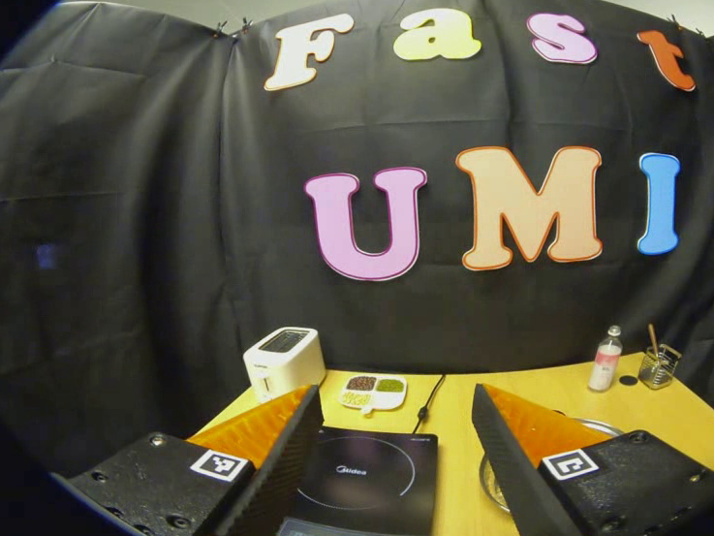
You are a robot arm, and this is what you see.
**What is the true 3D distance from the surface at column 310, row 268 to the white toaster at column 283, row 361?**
around 0.272 m

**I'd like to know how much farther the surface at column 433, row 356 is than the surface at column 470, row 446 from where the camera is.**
around 0.268 m

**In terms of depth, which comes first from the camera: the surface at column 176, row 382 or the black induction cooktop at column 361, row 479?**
the black induction cooktop at column 361, row 479

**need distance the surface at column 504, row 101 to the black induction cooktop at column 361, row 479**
around 0.867 m

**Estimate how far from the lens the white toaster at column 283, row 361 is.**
around 0.619 m

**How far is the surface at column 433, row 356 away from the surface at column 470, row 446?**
around 0.297 m

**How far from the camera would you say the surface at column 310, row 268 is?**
around 0.770 m

